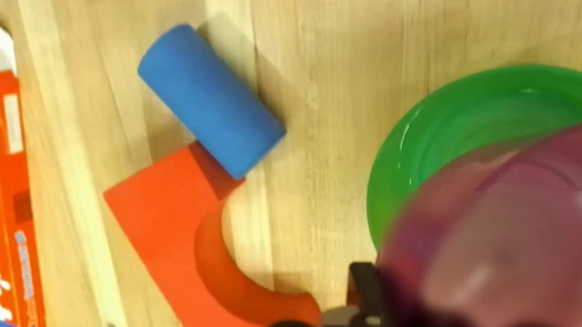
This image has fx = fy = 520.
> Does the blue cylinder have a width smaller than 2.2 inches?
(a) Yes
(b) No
a
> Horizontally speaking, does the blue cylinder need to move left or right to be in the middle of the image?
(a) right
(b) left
a
